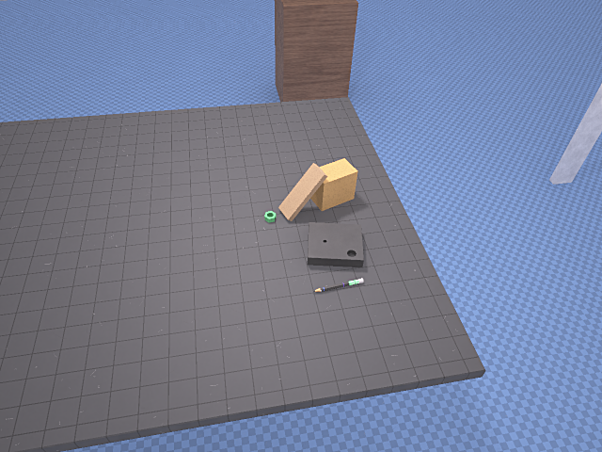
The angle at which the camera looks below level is 46°.
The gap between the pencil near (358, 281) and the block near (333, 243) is 1.4 inches.
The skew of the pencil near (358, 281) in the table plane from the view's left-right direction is 16°.
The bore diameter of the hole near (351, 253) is 0.8 inches.
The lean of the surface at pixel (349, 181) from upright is 0°.
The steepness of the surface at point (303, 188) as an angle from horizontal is 47°.
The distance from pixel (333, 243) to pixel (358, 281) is 4.3 inches.
